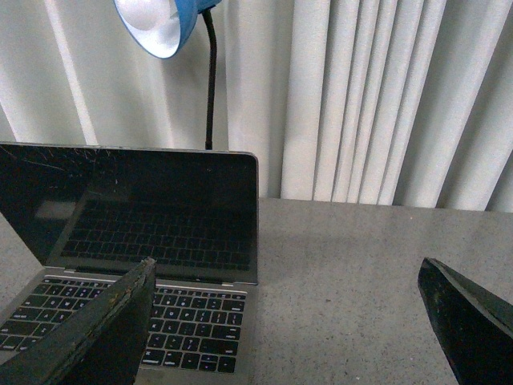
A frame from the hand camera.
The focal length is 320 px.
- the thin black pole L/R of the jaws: left
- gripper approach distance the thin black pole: 40.2 centimetres
